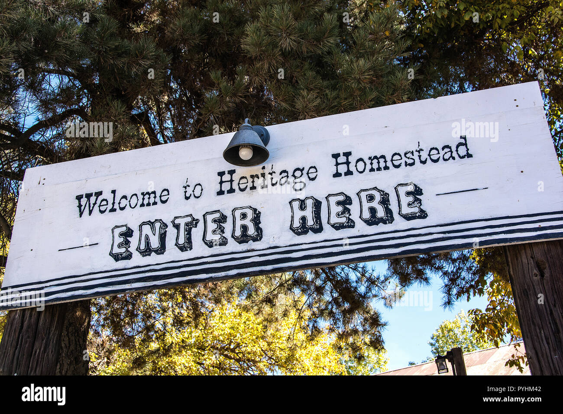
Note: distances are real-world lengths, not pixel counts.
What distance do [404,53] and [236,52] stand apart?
2.06m

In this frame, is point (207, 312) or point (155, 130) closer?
point (155, 130)

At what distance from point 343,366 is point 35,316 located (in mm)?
12839

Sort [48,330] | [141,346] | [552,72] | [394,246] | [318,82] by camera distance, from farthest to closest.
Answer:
[141,346] → [552,72] → [318,82] → [48,330] → [394,246]

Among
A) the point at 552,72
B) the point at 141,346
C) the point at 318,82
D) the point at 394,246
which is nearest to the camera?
the point at 394,246

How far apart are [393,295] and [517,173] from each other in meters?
3.37

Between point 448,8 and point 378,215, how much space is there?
384cm

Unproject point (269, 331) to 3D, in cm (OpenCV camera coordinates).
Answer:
(-28, 288, 1049)

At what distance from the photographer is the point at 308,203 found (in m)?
3.12

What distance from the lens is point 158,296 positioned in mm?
7105

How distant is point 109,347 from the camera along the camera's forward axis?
652 cm

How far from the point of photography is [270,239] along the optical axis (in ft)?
10.1

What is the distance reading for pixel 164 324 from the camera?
22.6 ft

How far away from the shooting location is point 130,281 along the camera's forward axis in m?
3.24

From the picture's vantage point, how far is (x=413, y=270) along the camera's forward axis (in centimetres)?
562

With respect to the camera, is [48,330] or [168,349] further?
[168,349]

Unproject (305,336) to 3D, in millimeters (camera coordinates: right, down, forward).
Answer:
(372, 2045, 7145)

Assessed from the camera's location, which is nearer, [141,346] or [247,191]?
[247,191]

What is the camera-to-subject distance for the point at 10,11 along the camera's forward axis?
150 inches

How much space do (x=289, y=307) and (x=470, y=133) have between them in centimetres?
441

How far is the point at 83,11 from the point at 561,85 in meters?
5.59

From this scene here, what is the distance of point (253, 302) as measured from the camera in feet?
23.2

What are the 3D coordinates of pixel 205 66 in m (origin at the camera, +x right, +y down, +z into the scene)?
(-0.97, -1.78, 5.77)
